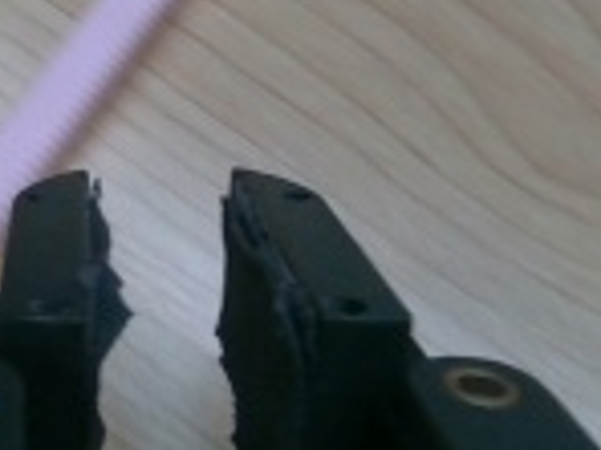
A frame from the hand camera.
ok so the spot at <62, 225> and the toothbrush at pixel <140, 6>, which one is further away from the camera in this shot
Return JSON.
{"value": "toothbrush at pixel <140, 6>"}
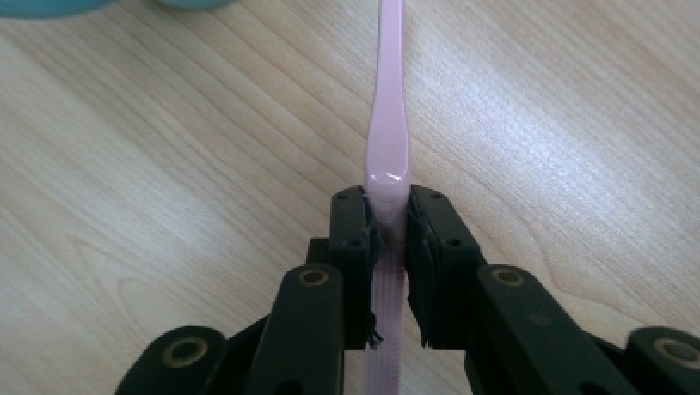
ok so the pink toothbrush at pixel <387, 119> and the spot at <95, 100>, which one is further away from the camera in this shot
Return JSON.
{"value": "spot at <95, 100>"}
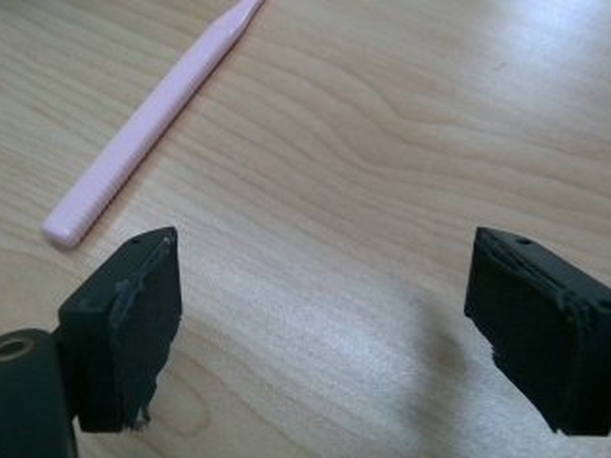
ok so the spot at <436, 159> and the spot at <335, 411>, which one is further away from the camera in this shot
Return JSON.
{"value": "spot at <436, 159>"}
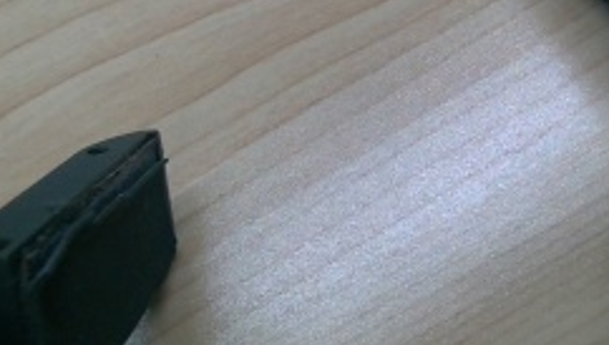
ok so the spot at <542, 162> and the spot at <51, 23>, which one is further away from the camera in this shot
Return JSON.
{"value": "spot at <51, 23>"}
